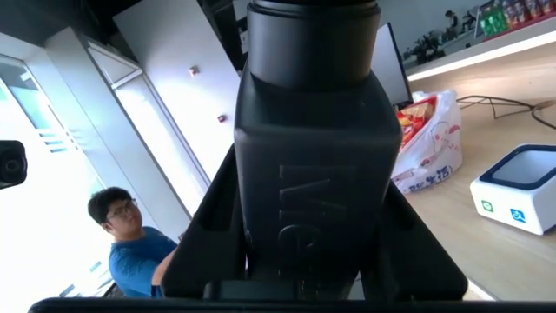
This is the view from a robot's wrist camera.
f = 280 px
> How far away does the point at (x=359, y=88) sit from the point where this was shot? Report lengths in centimetres. Reply in plain English.
The depth is 7.0 cm.
> Need to know the nearer one: the point at (x=287, y=197) or the point at (x=451, y=243). Reply in plain English.
The point at (x=287, y=197).
> How far does the camera sit from the point at (x=281, y=142)? Report lengths in centimetres. Reply in plain English.
6.1 cm, roughly.
> How much distance separates the camera from the point at (x=273, y=116)? Report lengths in centimetres. Reply in plain English.
It's about 6.2 cm away.
> Quick one: depth of the point at (x=508, y=75)? Report lengths in centimetres. Reply in plain English.
That's 71.6 cm.
> Estimate the camera's range to the point at (x=538, y=176). Report lengths in centimetres. Reply in plain English.
36.4 cm from the camera.
